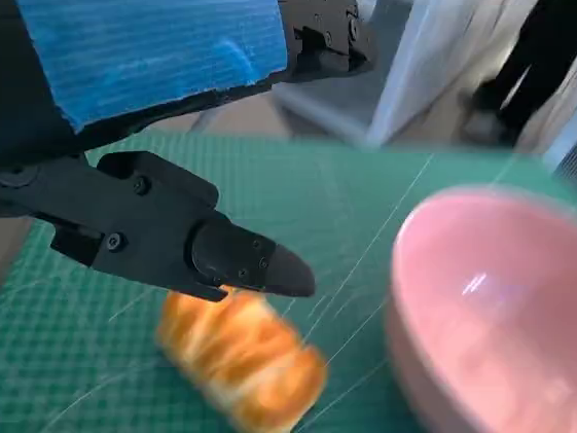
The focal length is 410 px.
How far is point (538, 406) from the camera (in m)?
0.272
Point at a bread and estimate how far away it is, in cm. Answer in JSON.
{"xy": [239, 360], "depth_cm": 23.4}
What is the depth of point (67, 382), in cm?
23.8
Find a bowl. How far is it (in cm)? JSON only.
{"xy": [515, 310], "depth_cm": 31.3}
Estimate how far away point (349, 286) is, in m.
0.332
